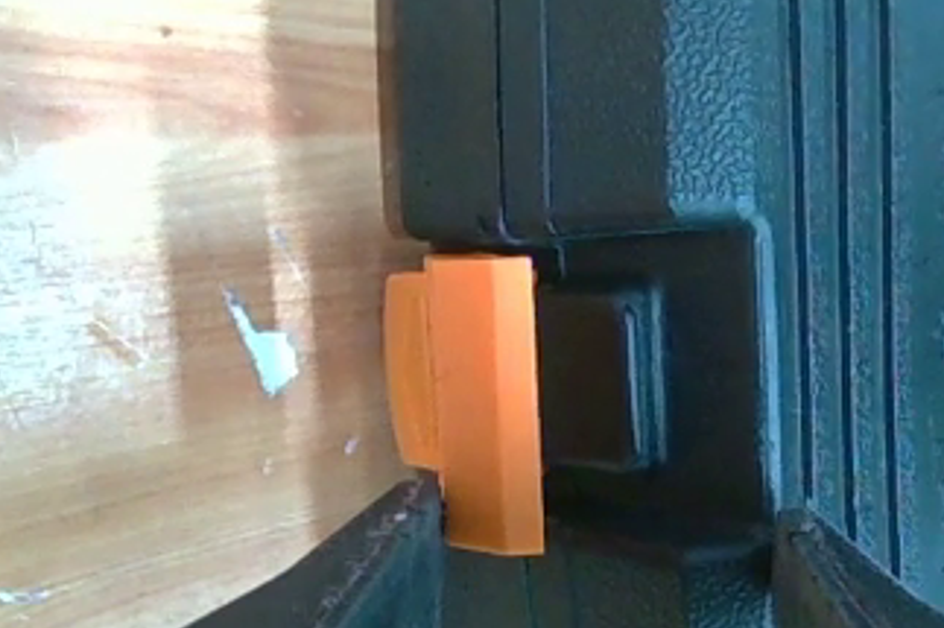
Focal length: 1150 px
how far sideways is the small orange latch near <457, 319> from the tool tip
In millimeters, please.
Answer:
19 mm left
30 mm forward along the gripper axis — would that still leave it short of the small orange latch near <457, 319>?
Answer:
no
